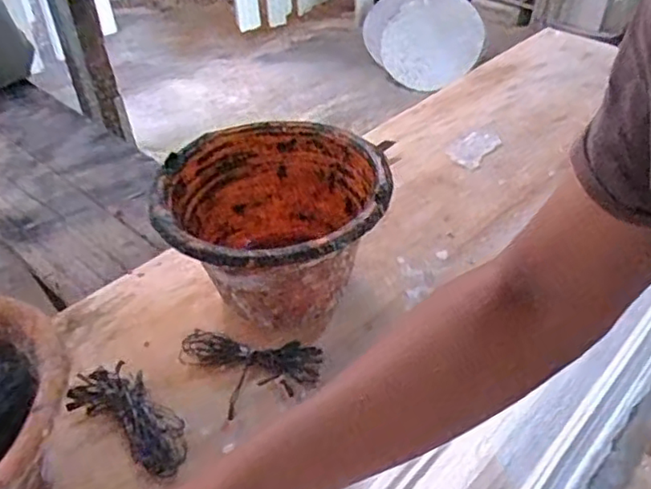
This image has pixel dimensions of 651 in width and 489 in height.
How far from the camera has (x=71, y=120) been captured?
1751 mm

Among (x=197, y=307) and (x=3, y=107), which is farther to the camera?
(x=3, y=107)

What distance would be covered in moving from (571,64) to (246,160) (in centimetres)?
78.9

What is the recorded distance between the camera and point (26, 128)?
1.706 meters

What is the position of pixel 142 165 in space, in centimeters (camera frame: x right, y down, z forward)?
(-41.9, -18.5, 153.5)

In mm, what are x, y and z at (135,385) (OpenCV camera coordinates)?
(-195, 146, 706)

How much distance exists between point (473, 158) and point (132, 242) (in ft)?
2.335

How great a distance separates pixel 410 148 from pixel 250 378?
0.505 metres

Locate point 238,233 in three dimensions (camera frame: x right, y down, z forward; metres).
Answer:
(-0.110, -0.016, 0.852)

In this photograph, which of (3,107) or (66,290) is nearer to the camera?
(66,290)

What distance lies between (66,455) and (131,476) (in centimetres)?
7.6

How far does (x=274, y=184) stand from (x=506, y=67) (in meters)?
0.659

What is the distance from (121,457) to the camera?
65.6 cm

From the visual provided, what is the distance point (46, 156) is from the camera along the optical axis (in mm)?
1602

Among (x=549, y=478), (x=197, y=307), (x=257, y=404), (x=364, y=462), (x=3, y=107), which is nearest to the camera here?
(x=364, y=462)

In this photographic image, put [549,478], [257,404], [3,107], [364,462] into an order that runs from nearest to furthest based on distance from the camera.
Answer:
[364,462]
[549,478]
[257,404]
[3,107]

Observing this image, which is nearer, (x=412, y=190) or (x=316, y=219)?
(x=316, y=219)

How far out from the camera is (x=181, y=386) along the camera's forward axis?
2.337 feet

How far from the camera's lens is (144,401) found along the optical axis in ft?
2.242

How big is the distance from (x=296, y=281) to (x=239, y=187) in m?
0.195

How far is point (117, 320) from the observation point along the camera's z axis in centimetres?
80.4

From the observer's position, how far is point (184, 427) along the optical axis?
66.7 centimetres

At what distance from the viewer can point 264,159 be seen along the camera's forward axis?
2.727ft
